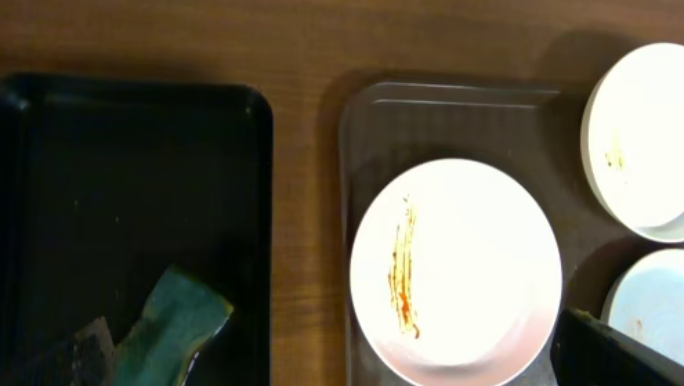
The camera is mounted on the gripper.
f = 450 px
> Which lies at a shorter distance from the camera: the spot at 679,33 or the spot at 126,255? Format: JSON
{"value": "spot at 126,255"}
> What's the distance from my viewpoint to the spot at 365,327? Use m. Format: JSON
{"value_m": 0.347}
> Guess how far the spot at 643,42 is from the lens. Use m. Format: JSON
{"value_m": 0.473}
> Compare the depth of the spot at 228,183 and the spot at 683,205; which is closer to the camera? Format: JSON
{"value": "spot at 228,183"}
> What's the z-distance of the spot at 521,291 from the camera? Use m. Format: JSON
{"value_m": 0.398}
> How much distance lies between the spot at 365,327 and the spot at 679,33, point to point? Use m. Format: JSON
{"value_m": 0.468}
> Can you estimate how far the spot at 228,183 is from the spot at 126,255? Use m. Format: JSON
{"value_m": 0.090}
